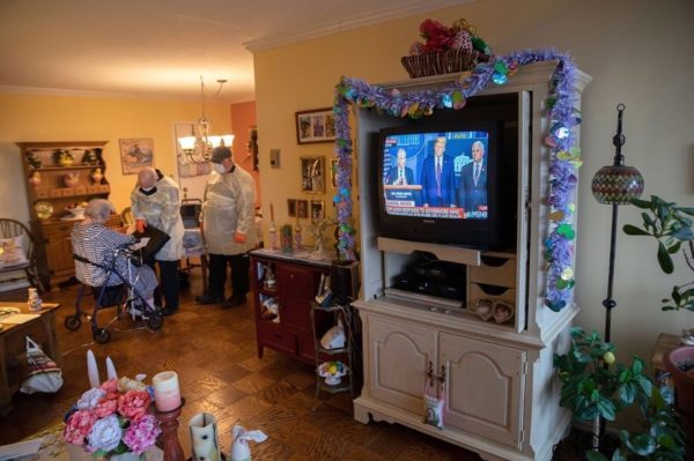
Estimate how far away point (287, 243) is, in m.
3.453
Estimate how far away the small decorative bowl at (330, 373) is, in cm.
292.4
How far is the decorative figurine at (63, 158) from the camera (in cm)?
586.7
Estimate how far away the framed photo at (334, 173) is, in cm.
337.9
